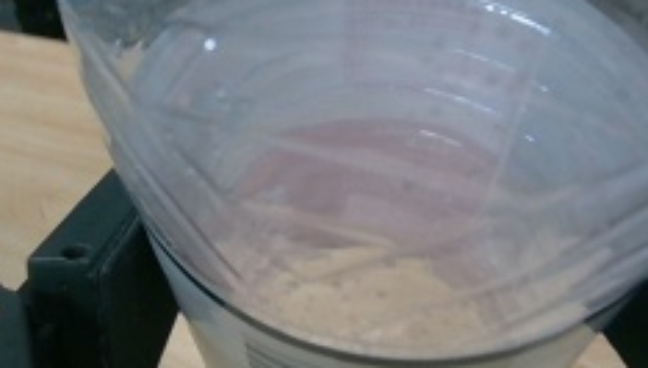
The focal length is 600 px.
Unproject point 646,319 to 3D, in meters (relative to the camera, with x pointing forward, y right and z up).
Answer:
(0.084, 0.045, -0.019)

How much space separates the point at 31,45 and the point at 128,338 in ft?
1.915

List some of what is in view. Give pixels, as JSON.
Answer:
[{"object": "bottle", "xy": [436, 159]}]

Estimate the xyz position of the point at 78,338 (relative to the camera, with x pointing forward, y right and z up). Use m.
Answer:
(0.072, -0.029, -0.018)

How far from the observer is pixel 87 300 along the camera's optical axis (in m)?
0.070

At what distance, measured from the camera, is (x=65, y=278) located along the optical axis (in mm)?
69

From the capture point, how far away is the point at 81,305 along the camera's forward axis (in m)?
0.070

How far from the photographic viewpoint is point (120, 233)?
0.078m

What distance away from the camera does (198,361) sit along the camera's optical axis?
334 millimetres

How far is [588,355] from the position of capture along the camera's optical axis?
1.040 feet

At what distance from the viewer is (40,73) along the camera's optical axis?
54.4 cm

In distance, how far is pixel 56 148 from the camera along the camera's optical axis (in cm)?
47.0
